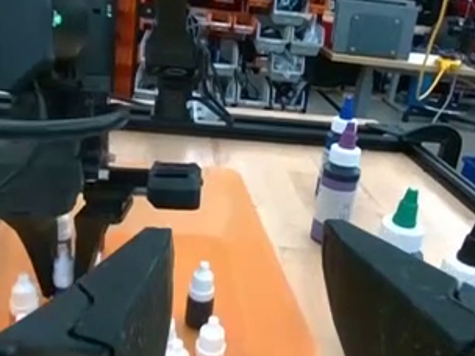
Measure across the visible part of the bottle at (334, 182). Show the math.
Physical size ~ 3.5 cm
Endpoints: (321, 179), (357, 188)
Size in pixels = sqrt((357 - 321)**2 + (188 - 179)**2) = 37 px
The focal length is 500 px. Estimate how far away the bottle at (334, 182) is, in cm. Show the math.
Depth = focal length * physical size / size in pixels = 500 * 3.5 / 37 = 47.3 cm
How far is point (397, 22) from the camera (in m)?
2.175
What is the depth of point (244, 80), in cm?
242.3
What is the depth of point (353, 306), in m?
0.089
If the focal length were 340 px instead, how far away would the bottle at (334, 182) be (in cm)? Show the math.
Depth = focal length * physical size / size in pixels = 340 * 3.5 / 37 = 32.2 cm
